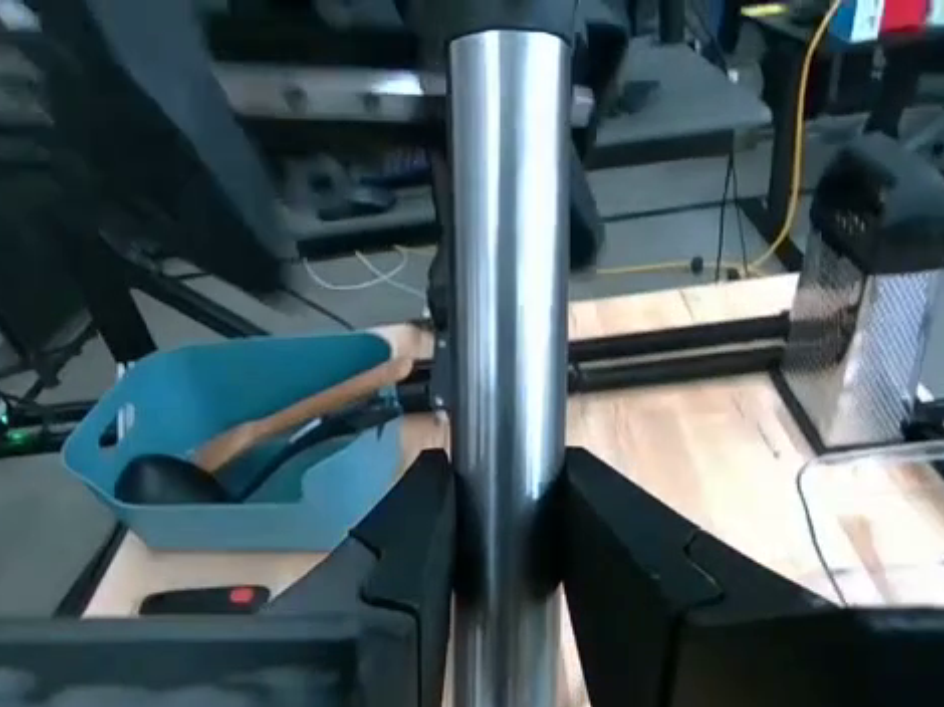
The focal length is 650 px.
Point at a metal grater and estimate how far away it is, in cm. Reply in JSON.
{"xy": [880, 244], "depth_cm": 46.9}
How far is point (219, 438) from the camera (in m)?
0.669
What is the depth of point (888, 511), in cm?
51.2
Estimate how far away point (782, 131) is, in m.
2.354
